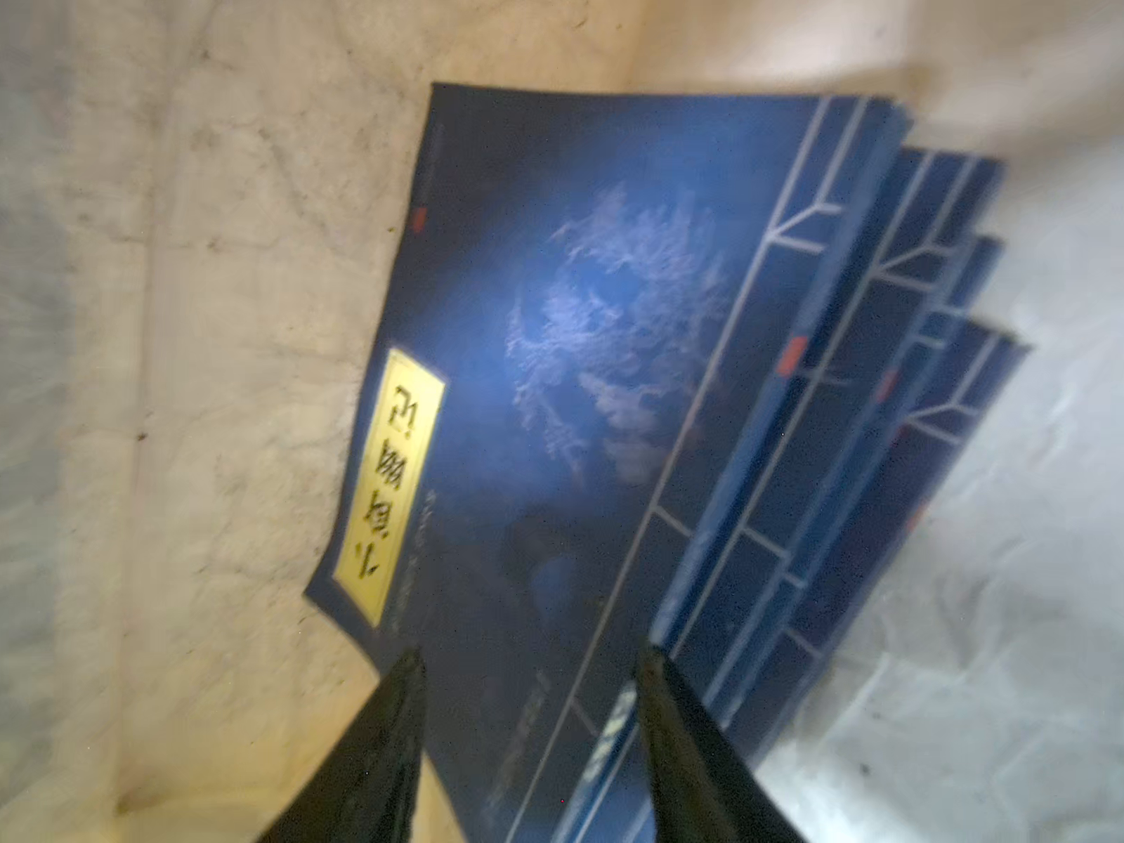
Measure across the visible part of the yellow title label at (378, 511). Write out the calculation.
Real span ≈ 9.4 cm
Edges: (355, 602), (418, 363)
Span in the image = √((418 − 355)² + (602 − 363)²) = 247 px
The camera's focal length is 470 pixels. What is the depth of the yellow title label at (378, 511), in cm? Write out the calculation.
Depth = focal length × real span ÷ span in the image = 470 × 9.4 ÷ 247 = 17.9 cm
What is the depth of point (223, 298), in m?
0.16
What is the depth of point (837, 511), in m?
0.10
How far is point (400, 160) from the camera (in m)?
0.16
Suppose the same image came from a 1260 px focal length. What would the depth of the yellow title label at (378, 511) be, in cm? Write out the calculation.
Depth = focal length × real span ÷ span in the image = 1260 × 9.4 ÷ 247 = 48.0 cm
